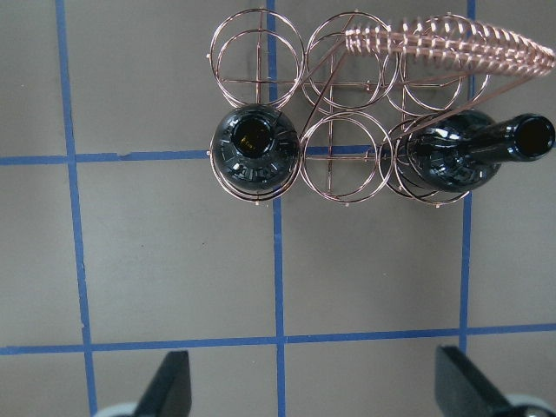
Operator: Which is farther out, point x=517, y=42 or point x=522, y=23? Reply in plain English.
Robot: Between point x=517, y=42 and point x=522, y=23, the object deeper in the scene is point x=522, y=23.
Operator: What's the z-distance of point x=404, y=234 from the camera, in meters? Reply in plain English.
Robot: From where the picture was taken, point x=404, y=234 is about 0.503 m away.
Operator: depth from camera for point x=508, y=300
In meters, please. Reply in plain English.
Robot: The estimated depth of point x=508, y=300 from the camera is 0.518 m.
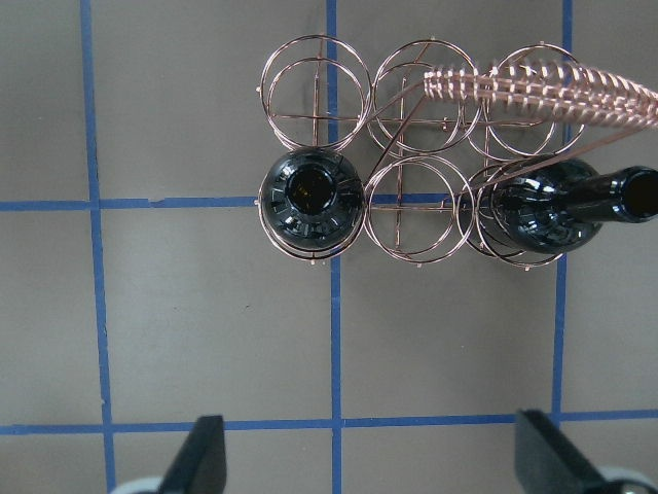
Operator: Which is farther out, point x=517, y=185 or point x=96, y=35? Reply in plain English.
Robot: Between point x=517, y=185 and point x=96, y=35, the object deeper in the scene is point x=96, y=35.
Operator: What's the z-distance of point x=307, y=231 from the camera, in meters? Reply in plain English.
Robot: From where the picture was taken, point x=307, y=231 is about 0.324 m away.
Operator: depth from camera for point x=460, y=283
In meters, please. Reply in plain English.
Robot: The estimated depth of point x=460, y=283 from the camera is 0.498 m.
